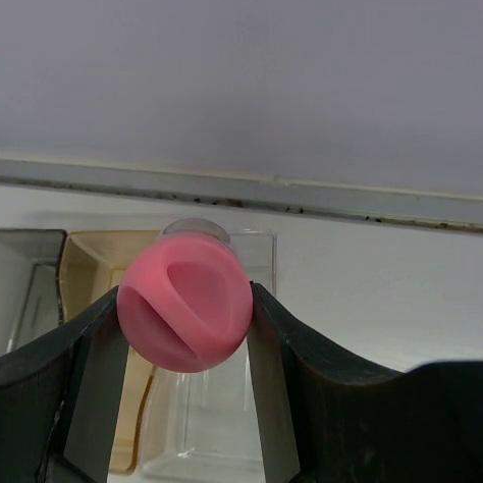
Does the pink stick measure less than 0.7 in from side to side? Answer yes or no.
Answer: no
